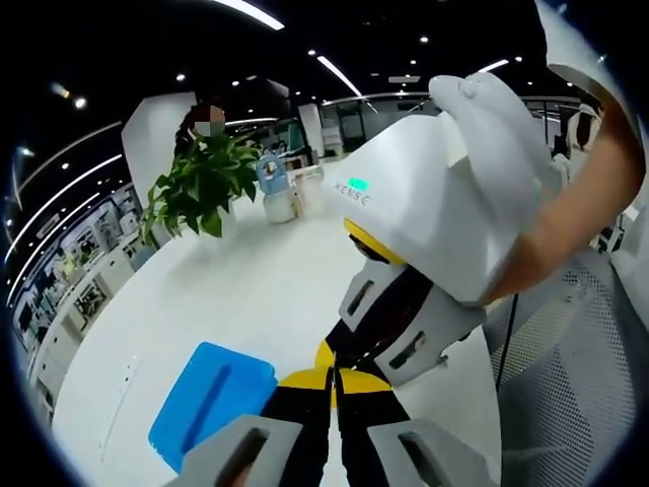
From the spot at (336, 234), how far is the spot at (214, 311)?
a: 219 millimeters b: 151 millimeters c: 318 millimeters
c: 318 millimeters
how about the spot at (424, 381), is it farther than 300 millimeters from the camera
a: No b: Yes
a: No
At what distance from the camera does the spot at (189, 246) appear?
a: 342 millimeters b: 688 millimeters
b: 688 millimeters
